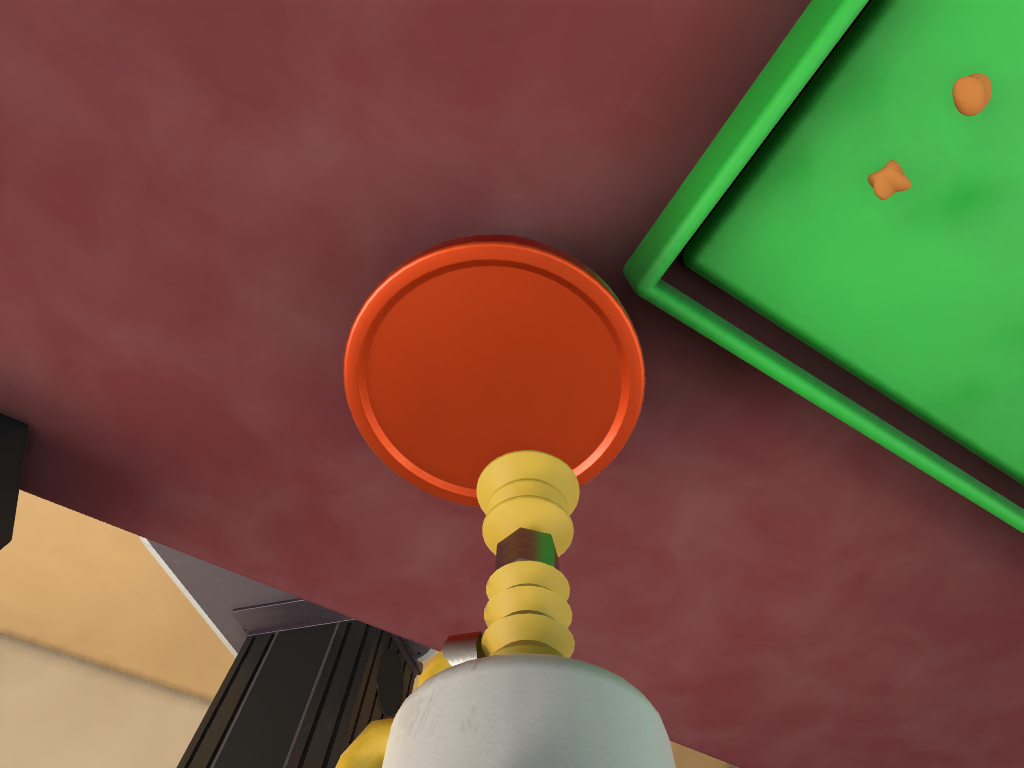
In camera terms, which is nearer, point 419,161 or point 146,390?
point 419,161

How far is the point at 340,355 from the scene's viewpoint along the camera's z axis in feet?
0.720

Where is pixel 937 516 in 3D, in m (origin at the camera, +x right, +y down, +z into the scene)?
(0.214, 0.067, 0.252)

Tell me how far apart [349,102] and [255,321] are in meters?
0.097

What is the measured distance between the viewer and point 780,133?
16.4cm

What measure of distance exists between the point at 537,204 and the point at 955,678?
15.19 inches

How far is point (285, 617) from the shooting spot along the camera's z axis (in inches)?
39.84

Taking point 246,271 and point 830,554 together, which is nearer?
point 246,271

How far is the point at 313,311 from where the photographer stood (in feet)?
0.690

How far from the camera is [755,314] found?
205 mm

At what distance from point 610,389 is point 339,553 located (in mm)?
196

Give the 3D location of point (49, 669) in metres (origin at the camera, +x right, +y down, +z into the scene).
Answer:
(-1.351, 0.834, 1.468)

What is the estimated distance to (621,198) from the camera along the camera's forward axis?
18.6cm

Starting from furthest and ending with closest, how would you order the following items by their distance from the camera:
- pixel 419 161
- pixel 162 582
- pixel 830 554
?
pixel 162 582, pixel 830 554, pixel 419 161

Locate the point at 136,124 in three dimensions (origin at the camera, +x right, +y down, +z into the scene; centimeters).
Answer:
(-13.4, -9.2, 17.9)

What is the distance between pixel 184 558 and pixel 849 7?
1.164 meters

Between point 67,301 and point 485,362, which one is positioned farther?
point 67,301

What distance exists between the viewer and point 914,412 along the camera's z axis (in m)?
0.211

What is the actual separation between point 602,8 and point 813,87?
0.233 ft

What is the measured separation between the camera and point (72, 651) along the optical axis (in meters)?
1.507

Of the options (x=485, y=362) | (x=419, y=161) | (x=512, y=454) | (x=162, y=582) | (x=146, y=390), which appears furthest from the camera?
(x=162, y=582)

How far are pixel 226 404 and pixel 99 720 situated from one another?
1.862m

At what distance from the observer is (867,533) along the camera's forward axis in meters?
0.259
